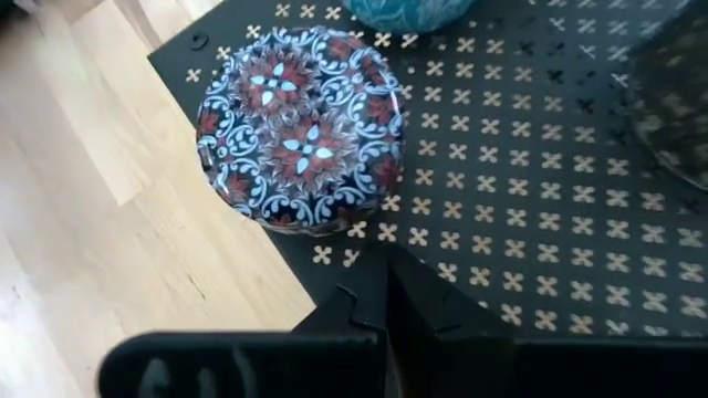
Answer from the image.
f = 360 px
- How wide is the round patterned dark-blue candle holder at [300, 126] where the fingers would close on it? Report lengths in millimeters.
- 60 mm
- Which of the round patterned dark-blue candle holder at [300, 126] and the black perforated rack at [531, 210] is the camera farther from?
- The black perforated rack is the farther one.
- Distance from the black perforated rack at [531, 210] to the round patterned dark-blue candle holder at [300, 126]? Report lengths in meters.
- That's roughly 0.087 m.
